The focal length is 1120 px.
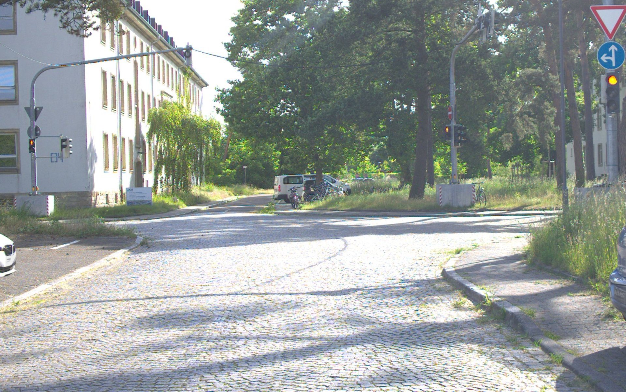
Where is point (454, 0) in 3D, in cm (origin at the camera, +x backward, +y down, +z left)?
(-4650, -790, -596)

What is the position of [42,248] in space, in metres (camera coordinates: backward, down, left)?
(-25.52, 1.27, 6.13)

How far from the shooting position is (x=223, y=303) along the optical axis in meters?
13.9

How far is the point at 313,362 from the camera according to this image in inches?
363

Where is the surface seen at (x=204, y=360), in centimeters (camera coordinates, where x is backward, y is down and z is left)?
(-953, 142, 91)

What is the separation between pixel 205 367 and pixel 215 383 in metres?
0.85

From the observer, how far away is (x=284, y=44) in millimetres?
65629

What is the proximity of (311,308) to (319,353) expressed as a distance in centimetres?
335

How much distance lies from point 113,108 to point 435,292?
159 feet

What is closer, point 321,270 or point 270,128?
point 321,270

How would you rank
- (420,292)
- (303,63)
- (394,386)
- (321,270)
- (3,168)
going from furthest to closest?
1. (303,63)
2. (3,168)
3. (321,270)
4. (420,292)
5. (394,386)

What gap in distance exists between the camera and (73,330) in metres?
11.8

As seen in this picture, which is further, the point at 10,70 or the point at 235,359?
the point at 10,70

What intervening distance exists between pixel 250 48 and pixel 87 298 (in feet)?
167

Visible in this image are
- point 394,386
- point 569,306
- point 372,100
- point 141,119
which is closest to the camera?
point 394,386

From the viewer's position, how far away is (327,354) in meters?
9.69

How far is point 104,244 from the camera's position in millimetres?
26647

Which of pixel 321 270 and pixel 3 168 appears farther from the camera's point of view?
pixel 3 168

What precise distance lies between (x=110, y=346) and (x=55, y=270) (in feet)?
31.8

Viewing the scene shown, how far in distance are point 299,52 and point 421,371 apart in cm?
5683

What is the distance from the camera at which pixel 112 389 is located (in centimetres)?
830

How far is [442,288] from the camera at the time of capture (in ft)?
51.5

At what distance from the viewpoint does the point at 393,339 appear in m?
10.6
